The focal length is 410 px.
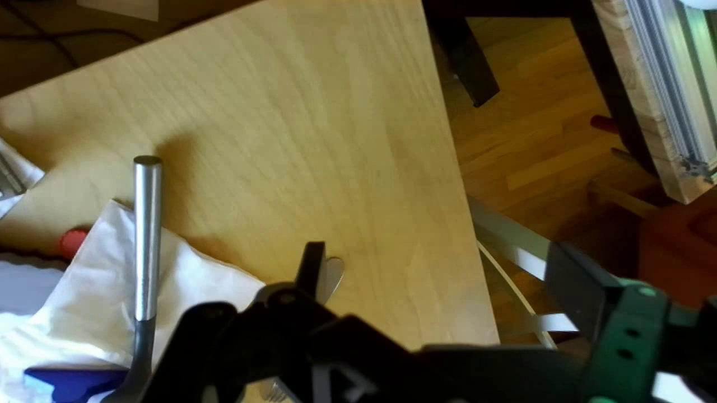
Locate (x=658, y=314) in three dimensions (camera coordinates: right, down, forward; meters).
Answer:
(0.074, 0.028, 0.103)

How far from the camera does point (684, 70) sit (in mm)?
425

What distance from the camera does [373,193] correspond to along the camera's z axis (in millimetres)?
408

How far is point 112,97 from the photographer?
12.86 inches

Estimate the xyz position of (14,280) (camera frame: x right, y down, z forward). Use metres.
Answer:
(-0.294, 0.065, 0.350)

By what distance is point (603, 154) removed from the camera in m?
1.371

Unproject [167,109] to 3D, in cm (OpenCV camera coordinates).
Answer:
(-16.0, -7.8, 33.9)

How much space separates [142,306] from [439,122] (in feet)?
1.064

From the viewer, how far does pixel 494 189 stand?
4.426 ft

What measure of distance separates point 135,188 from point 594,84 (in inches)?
52.39

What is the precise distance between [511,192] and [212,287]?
3.814ft

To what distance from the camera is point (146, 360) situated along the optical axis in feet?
1.300

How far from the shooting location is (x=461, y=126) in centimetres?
123.0

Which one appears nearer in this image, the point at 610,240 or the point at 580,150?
the point at 580,150

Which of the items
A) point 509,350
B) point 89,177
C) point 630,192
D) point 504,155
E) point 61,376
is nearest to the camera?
point 509,350

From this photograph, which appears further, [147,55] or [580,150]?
[580,150]

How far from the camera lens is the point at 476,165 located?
129.7cm

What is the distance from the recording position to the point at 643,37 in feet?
1.370

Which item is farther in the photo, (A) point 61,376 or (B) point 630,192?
(B) point 630,192

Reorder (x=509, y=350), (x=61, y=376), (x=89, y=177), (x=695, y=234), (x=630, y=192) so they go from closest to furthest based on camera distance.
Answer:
(x=509, y=350)
(x=89, y=177)
(x=61, y=376)
(x=695, y=234)
(x=630, y=192)

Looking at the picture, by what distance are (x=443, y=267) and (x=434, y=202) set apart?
8.4 centimetres

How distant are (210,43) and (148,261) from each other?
0.195m

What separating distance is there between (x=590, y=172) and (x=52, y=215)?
1.478m
